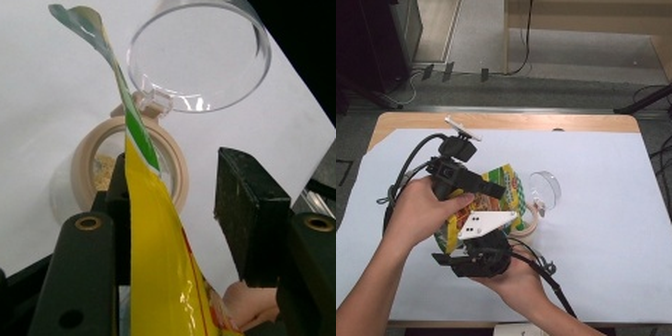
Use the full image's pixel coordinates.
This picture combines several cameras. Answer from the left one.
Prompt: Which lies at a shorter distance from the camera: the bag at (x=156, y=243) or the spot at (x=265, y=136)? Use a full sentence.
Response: Of the two, the bag at (x=156, y=243) and the spot at (x=265, y=136), the one nearest the camera is the bag at (x=156, y=243).

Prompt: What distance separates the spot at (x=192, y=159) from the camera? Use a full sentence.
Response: The estimated depth of the spot at (x=192, y=159) from the camera is 0.348 m.

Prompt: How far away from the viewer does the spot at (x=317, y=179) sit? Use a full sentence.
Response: The camera sees the spot at (x=317, y=179) at a depth of 1.615 m.

